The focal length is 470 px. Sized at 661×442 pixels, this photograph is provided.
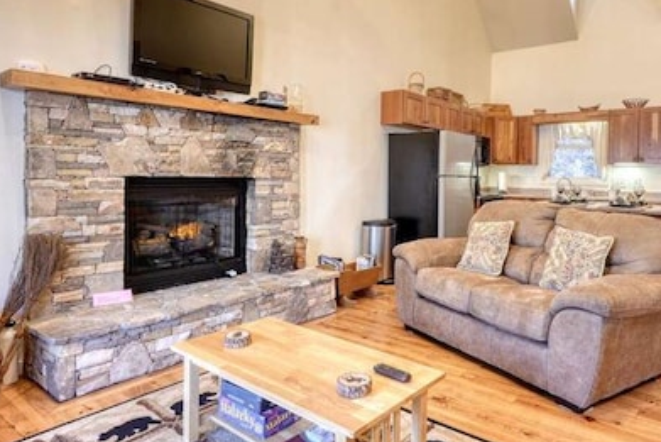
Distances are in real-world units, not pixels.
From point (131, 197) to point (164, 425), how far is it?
1598 millimetres

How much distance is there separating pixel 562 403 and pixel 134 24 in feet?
11.2

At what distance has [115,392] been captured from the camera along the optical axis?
2764 mm

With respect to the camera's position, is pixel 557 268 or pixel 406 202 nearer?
pixel 557 268

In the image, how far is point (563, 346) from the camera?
232 cm

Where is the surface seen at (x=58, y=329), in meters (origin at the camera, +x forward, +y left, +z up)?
(2.74, 1.41, -0.55)

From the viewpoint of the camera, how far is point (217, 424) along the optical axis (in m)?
2.22

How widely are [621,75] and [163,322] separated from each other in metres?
6.30

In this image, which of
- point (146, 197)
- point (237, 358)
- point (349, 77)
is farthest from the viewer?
point (349, 77)

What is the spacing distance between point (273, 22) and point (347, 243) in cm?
223

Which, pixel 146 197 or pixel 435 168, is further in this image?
pixel 435 168

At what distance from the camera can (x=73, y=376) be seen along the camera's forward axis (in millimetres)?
2670

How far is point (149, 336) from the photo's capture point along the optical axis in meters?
2.95

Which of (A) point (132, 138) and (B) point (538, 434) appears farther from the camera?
(A) point (132, 138)

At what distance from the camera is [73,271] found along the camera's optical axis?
306 centimetres

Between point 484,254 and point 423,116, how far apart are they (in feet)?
7.91

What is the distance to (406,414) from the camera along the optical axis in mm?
2379

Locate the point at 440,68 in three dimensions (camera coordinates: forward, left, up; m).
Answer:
(6.07, -1.50, 2.07)

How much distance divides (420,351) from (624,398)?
4.05 feet

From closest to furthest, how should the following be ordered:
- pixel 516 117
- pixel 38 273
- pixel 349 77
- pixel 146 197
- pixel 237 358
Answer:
pixel 237 358, pixel 38 273, pixel 146 197, pixel 349 77, pixel 516 117

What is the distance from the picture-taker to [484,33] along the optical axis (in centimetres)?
690

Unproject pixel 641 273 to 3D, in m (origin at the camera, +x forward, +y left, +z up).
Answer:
(2.60, -1.86, -0.31)

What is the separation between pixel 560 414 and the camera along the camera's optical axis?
7.61ft
